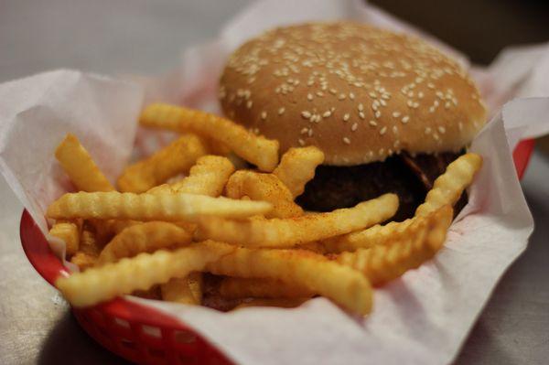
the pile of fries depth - 308 mm
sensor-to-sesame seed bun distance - 381 mm
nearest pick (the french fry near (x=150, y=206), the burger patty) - the french fry
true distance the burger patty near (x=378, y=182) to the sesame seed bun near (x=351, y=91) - 40 mm
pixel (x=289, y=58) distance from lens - 406 mm
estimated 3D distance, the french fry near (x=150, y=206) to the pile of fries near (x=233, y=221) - 29 mm
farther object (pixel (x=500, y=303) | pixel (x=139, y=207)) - pixel (x=500, y=303)
